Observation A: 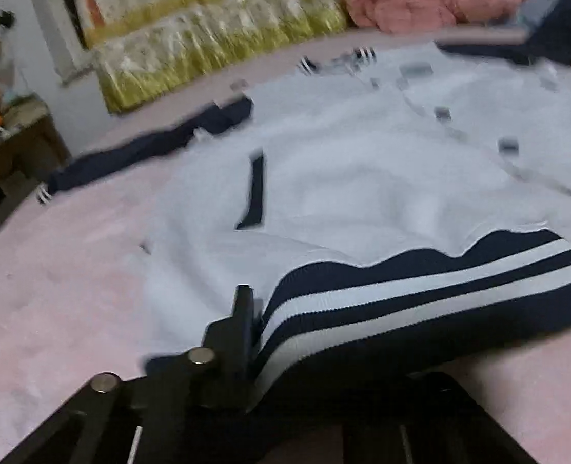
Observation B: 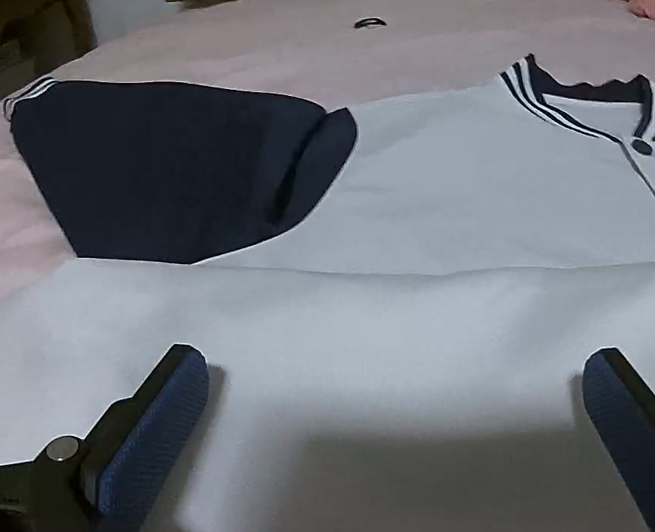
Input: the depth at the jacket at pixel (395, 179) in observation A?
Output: roughly 198 mm
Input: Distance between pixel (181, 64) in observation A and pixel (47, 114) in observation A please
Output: roughly 803 mm
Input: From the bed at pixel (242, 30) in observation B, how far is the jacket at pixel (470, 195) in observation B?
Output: roughly 662 mm
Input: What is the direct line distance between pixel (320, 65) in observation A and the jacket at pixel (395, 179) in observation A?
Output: roughly 573 mm
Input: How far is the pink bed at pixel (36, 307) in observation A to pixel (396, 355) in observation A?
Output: roughly 294 mm
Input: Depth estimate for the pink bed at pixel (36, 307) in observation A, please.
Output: roughly 216 mm
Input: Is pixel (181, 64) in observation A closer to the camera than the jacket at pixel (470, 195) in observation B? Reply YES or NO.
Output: NO
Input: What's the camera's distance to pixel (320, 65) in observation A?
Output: roughly 653 mm
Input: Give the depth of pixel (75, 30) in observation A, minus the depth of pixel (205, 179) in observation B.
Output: 874 mm
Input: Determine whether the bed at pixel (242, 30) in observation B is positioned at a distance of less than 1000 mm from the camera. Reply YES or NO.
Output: YES
